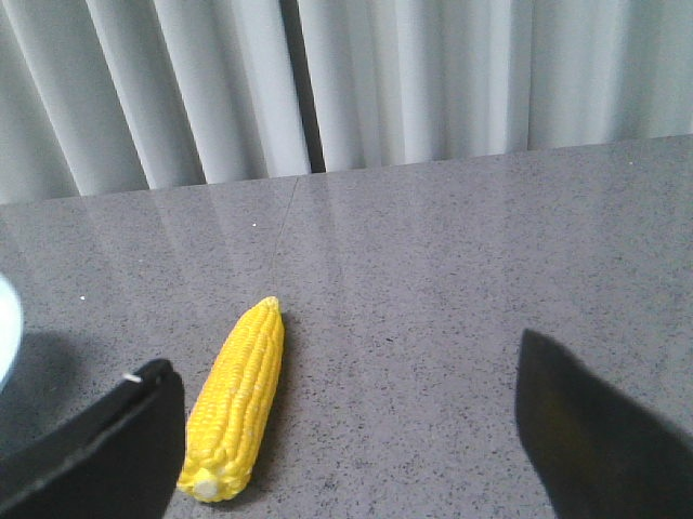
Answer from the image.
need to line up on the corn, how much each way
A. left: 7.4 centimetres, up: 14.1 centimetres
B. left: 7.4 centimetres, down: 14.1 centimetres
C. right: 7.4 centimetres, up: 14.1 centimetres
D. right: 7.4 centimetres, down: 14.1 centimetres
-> B.
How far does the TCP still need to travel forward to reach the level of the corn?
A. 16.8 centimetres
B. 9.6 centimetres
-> A.
